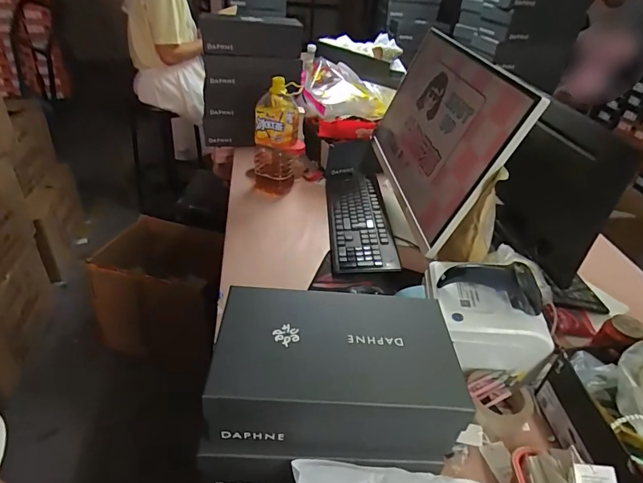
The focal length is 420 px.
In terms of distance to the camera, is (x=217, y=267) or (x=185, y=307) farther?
(x=217, y=267)

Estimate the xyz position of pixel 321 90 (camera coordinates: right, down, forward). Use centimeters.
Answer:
(0.1, -46.6, 128.8)

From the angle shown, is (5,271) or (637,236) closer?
(5,271)

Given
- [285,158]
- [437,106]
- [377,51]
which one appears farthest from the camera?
[377,51]

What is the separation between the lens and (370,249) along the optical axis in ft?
3.131

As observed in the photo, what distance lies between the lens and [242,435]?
1.594 ft

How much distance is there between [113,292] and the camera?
1.277m

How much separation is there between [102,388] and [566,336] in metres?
1.299

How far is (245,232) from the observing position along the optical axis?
3.342 feet

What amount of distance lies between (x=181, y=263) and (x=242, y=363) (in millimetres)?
1139

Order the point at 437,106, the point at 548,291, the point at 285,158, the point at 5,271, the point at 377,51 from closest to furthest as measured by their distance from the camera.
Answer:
1. the point at 548,291
2. the point at 437,106
3. the point at 285,158
4. the point at 5,271
5. the point at 377,51

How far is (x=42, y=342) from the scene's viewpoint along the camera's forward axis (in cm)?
145.5

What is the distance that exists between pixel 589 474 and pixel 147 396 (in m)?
1.198

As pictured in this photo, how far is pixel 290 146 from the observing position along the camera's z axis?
1.092 meters

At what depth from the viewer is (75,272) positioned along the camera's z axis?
1700 mm

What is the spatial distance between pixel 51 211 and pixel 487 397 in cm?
166.9

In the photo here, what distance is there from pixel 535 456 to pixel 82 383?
129.9 centimetres

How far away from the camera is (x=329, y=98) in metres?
1.313

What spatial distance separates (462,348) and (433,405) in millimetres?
229

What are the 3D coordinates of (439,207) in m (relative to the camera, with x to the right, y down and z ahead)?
(0.244, -0.071, 0.862)

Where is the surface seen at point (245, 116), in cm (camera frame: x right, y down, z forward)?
(-22.2, -36.5, 121.5)

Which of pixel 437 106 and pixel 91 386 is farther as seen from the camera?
pixel 91 386

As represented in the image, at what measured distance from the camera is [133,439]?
4.104ft
